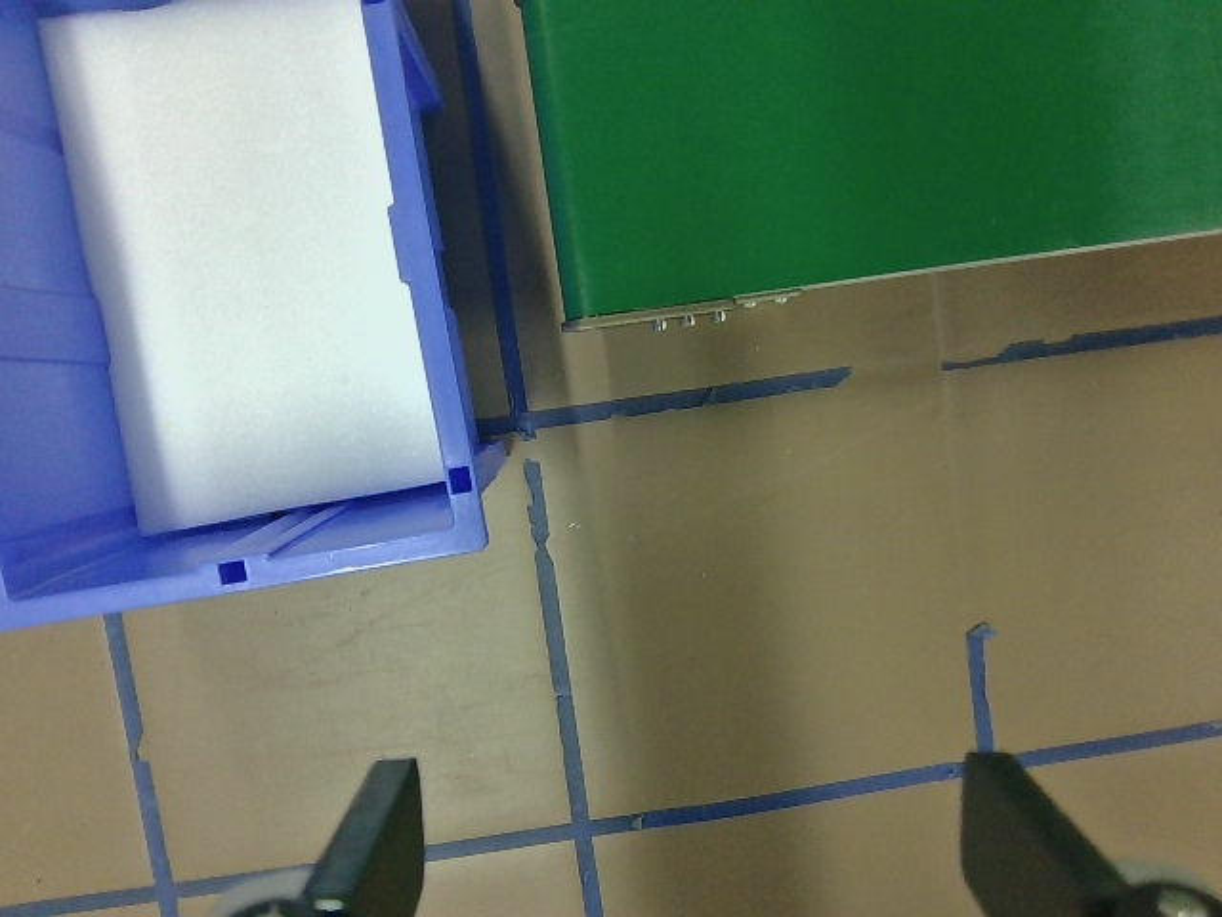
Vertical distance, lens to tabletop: 49.0 centimetres
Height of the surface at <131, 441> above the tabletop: 3.8 centimetres
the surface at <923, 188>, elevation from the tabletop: 7.2 centimetres
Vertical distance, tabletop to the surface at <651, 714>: 0.0 centimetres
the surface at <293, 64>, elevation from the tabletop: 3.4 centimetres
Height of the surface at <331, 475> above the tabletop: 3.6 centimetres
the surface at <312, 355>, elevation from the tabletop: 3.5 centimetres
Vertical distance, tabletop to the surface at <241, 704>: 0.0 centimetres
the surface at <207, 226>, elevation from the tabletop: 3.4 centimetres
